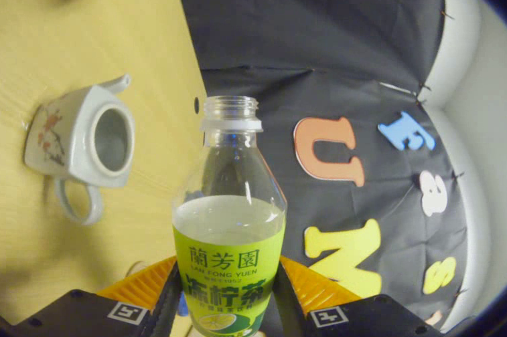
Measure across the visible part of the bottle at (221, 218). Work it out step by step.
True size ≈ 5.5 cm
Edges: (172, 218), (284, 218)
Apparent size = 284 - 172 = 112 px
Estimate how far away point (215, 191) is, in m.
0.097
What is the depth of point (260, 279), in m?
0.097
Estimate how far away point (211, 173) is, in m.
0.100
